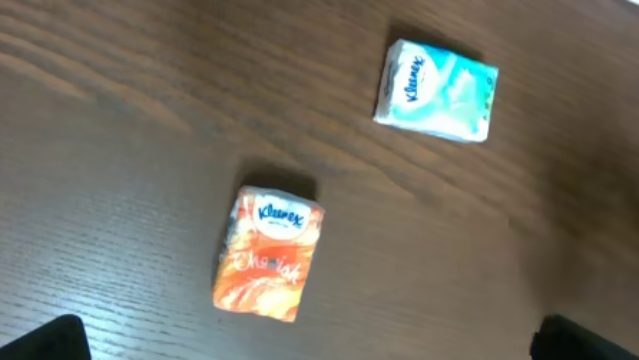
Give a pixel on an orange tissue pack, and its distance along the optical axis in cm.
[267, 253], 28 cm
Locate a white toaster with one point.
No white toaster in this image
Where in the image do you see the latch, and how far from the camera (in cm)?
Not in view
